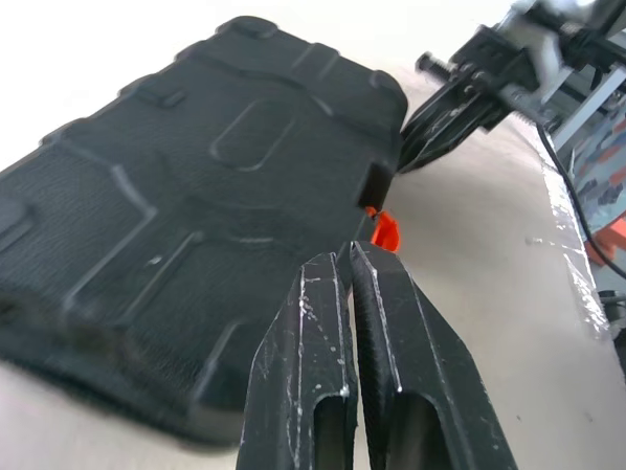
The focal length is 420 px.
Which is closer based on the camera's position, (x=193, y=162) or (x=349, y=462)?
(x=349, y=462)

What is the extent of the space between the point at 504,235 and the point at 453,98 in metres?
0.11

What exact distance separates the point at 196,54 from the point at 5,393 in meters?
0.19

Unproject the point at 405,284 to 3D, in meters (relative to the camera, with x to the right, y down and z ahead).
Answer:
(0.016, 0.009, 0.073)

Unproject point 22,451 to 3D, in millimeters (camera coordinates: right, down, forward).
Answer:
(-97, 73, 134)

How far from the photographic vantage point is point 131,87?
197mm

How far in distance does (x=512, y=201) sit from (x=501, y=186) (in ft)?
0.06

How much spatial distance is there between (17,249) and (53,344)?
32 mm

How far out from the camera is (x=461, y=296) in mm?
248

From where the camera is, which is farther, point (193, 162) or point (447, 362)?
point (193, 162)

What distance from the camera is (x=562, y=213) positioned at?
0.35m

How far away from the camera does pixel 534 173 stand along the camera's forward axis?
1.256ft

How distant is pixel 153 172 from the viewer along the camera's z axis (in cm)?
15.7

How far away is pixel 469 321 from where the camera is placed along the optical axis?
237 millimetres

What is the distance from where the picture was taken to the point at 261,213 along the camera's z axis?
6.38 inches

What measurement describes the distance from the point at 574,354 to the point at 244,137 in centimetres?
22.8

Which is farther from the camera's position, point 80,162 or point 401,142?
point 401,142

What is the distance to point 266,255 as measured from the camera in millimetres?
149

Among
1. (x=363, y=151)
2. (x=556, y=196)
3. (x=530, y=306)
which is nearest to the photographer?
(x=363, y=151)

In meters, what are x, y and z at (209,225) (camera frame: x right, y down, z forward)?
(-0.037, -0.003, 0.148)

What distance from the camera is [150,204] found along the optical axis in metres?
0.14

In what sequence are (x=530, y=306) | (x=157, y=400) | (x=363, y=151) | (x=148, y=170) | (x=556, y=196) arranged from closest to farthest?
(x=157, y=400) < (x=148, y=170) < (x=363, y=151) < (x=530, y=306) < (x=556, y=196)
